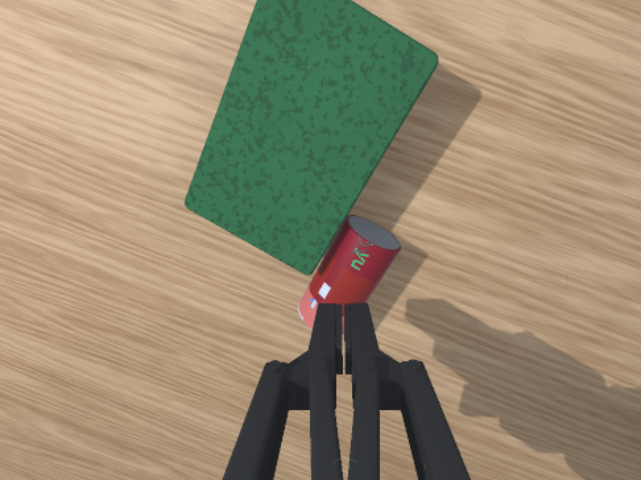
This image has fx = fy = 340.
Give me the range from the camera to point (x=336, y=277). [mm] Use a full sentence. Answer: The z-distance from the camera to point (x=336, y=277) is 173 mm.
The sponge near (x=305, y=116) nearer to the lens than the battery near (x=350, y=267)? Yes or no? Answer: yes
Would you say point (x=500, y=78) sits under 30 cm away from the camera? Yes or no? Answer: yes
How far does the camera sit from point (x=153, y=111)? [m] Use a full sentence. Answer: Relative to the camera, point (x=153, y=111) sits at a depth of 0.193 m.
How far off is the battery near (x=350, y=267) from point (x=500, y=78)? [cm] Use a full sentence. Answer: The 3D distance between point (x=500, y=78) and the battery near (x=350, y=267) comes to 11.2 cm.
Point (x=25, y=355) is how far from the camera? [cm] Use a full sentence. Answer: The range from the camera to point (x=25, y=355) is 28.9 cm.
